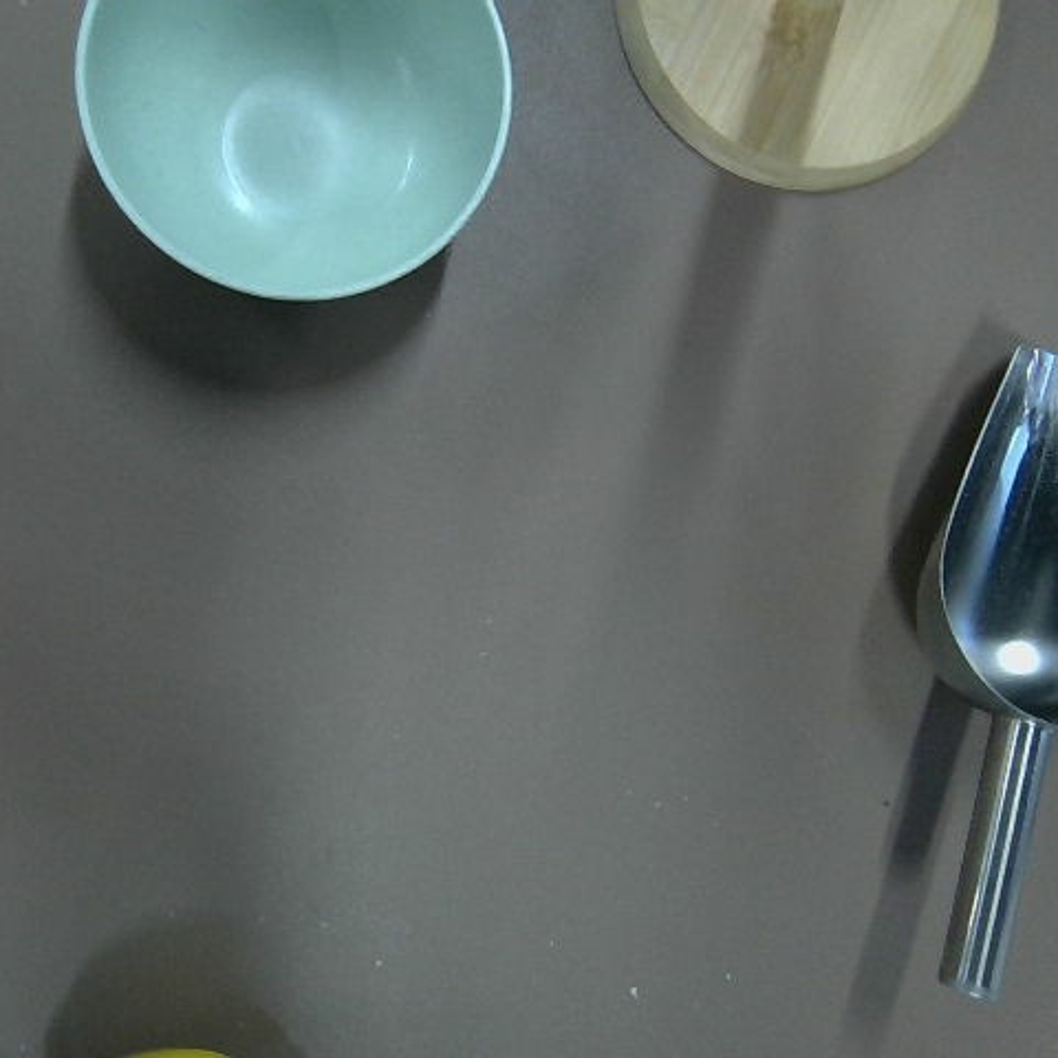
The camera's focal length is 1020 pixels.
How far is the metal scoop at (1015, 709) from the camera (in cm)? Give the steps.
Real span ≈ 19.8 cm
Endpoints: (1015, 353), (1015, 913)
Apparent span = 913 - 353 = 560 px
Depth = focal length × real span / apparent span = 1020 × 19.8 / 560 = 36.1 cm
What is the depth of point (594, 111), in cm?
38.2
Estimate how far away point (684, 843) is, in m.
0.386
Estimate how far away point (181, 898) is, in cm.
36.8
